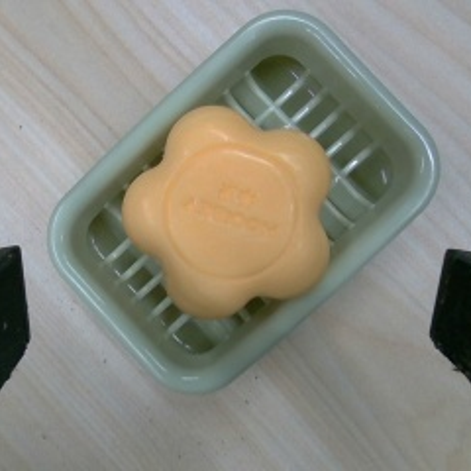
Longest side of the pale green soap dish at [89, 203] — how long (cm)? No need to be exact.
Somewhere around 12 cm.

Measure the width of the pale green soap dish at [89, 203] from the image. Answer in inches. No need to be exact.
Somewhere near 3 in.

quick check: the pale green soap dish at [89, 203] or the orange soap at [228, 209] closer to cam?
The orange soap, I think.

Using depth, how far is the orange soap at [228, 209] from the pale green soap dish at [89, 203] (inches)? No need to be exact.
Close to 2 in.

